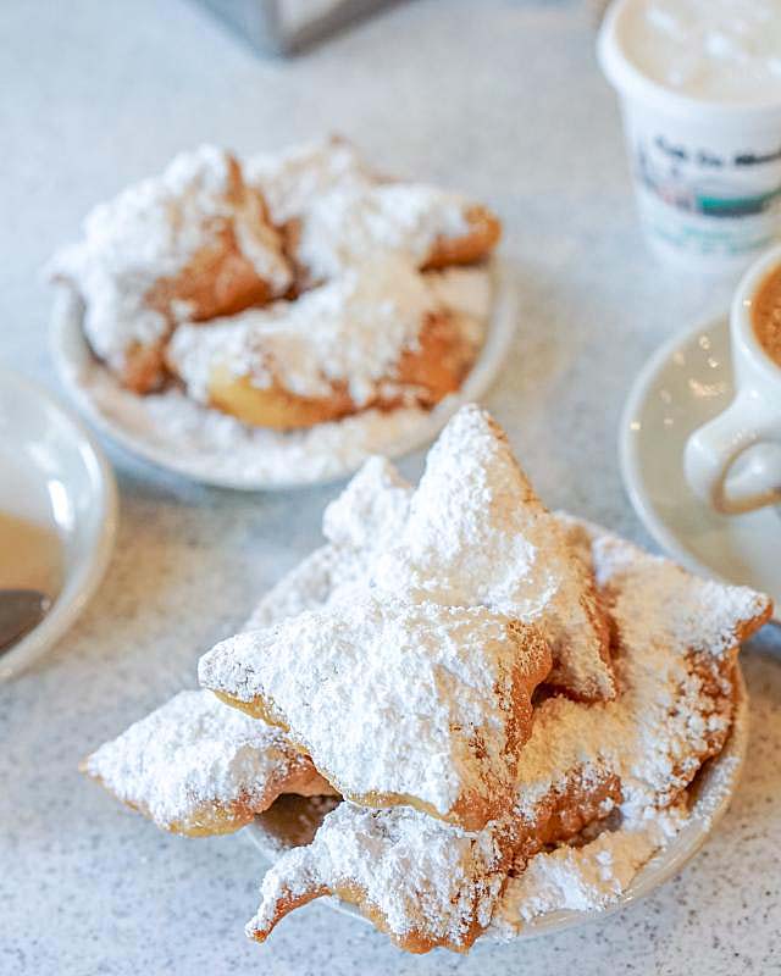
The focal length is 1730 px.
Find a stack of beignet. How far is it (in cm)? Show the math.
Position in the image: (447, 699)
Edge pixels: (129, 802), (764, 597)
Size in pixels = sqrt((764 - 129)^2 + (802 - 597)^2) = 667 px
Physical size: about 19.0 cm
Depth = focal length * physical size / size in pixels = 1730 * 19.0 / 667 = 49.3 cm
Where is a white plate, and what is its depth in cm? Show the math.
Position in the image: (655, 872)
Edge pixels: (271, 861), (725, 810)
Size in pixels = sqrt((725 - 271)^2 + (861 - 810)^2) = 457 px
Physical size: about 13.3 cm
Depth = focal length * physical size / size in pixels = 1730 * 13.3 / 457 = 50.3 cm
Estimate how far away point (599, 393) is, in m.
0.670
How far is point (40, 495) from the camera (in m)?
0.634
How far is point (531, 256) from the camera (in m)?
0.731
